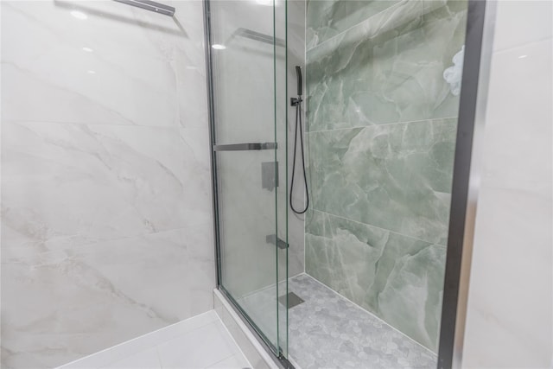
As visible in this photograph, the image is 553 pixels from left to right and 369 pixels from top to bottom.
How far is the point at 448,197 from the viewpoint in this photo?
45.5 inches

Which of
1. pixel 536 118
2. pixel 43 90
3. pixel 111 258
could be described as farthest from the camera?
pixel 111 258

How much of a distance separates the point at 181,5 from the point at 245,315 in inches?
67.7

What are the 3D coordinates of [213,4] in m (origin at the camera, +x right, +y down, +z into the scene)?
(-0.35, -1.01, 1.39)

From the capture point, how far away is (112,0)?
3.84ft

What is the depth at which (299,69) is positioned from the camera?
5.80ft

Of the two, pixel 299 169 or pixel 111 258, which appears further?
pixel 299 169

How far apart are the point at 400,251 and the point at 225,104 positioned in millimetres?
1250

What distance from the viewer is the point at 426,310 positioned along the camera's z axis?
1257 millimetres

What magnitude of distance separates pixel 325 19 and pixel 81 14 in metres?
1.35

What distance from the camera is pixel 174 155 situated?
1397 mm

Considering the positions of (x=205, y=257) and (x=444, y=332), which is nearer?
(x=444, y=332)

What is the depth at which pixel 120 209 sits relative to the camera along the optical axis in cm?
128

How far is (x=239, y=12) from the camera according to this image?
1.18 metres

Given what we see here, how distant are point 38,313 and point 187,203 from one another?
0.81m

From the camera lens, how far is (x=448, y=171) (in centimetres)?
112

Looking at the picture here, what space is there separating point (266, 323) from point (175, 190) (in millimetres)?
857

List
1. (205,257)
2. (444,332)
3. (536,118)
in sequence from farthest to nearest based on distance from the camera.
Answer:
(205,257)
(444,332)
(536,118)

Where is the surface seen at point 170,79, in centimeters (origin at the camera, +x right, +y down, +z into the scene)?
(-58, -58, 135)

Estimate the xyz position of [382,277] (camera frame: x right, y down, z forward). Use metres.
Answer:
(0.62, 0.55, 1.45)

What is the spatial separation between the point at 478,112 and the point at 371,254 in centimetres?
124

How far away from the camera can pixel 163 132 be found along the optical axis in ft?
4.44

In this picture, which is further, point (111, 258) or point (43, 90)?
point (111, 258)
